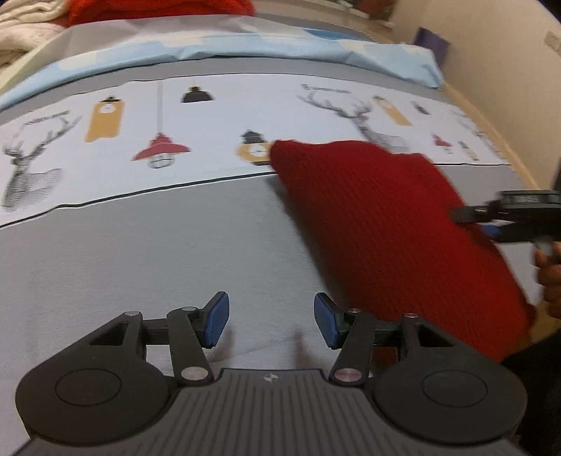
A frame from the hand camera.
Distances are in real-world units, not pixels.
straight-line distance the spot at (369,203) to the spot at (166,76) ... 47 centimeters
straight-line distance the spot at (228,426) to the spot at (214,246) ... 23 centimeters
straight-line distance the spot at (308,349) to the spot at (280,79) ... 51 centimeters
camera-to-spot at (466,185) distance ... 43 centimeters
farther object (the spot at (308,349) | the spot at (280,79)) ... the spot at (280,79)
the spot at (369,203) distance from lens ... 22 centimeters
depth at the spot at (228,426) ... 4 centimeters
